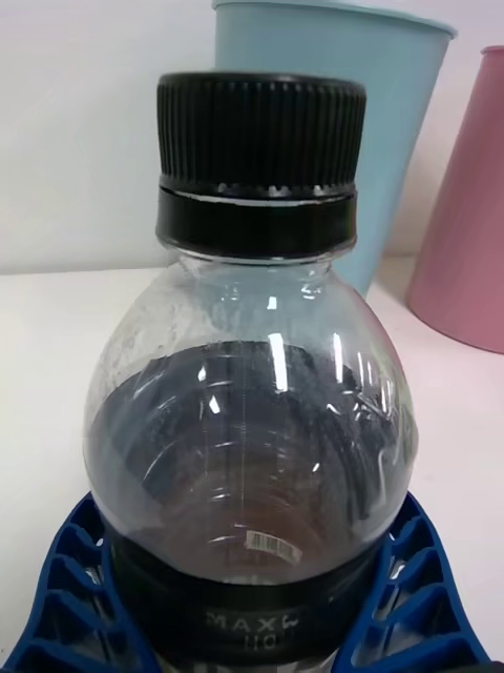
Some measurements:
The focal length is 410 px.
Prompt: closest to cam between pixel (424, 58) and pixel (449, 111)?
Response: pixel (424, 58)

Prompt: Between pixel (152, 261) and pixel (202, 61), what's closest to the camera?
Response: pixel (202, 61)

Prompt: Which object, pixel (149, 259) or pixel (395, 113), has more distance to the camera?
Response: pixel (149, 259)

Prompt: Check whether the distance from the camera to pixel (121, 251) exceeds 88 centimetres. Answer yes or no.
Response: no

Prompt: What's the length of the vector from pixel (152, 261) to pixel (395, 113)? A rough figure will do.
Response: approximately 28 centimetres

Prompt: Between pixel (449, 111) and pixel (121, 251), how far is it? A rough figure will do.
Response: approximately 39 centimetres

